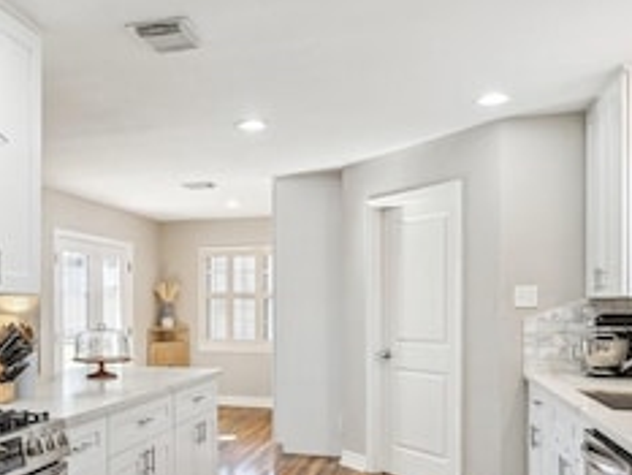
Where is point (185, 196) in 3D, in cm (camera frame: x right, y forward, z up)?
(-139, 742, 40)

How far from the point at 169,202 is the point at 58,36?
15.4 ft

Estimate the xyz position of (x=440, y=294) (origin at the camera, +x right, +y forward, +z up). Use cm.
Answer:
(79, 525, -42)

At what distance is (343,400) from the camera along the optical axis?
20.4ft

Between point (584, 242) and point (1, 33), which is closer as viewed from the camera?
point (1, 33)

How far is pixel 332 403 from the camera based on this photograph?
6282mm

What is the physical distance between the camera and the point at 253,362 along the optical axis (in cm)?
893

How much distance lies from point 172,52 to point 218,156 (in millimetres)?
2245

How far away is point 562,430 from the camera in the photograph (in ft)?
11.4

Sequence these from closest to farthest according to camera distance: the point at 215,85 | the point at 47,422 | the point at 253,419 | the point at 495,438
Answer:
the point at 47,422, the point at 215,85, the point at 495,438, the point at 253,419

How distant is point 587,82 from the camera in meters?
4.20

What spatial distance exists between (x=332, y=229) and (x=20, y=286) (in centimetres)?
393

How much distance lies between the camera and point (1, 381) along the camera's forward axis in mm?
2552

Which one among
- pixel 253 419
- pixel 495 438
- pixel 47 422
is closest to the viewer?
pixel 47 422

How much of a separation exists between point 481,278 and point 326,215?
6.24 feet

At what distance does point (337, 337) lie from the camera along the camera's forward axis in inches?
250

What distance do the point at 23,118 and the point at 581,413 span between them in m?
2.45

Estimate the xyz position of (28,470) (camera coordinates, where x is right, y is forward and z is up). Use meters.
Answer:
(-0.85, 1.95, -0.68)

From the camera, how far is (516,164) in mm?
4805

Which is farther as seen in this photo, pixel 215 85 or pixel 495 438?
pixel 495 438

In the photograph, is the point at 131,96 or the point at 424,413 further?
the point at 424,413

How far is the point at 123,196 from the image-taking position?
284 inches

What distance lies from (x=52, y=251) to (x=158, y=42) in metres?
3.91
